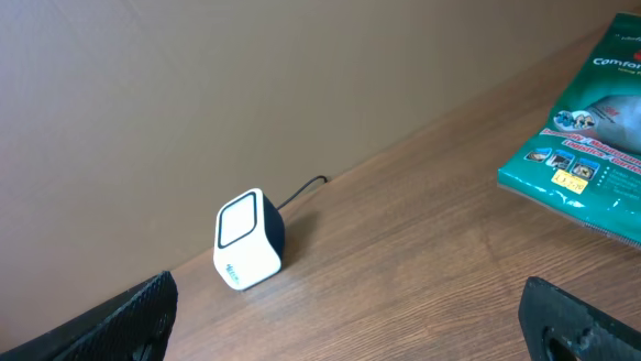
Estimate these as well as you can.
Q: Give me the side offset to the green packet at pixel (609, 164), measured from the fingertips.
a: left 19.9 centimetres b: right 19.9 centimetres
A: b
Q: How far in front of the tool tip does the green packet at pixel (609, 164) sit along the gripper's axis, ignoring sideways offset?
a: 17.5 centimetres b: 38.1 centimetres
A: a
